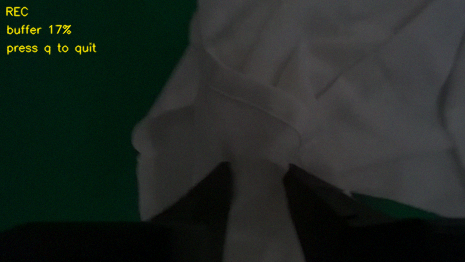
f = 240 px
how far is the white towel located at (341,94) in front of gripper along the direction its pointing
Approx. 14 mm
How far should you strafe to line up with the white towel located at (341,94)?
Right by 40 mm
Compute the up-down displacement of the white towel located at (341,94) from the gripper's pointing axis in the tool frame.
Up by 33 mm
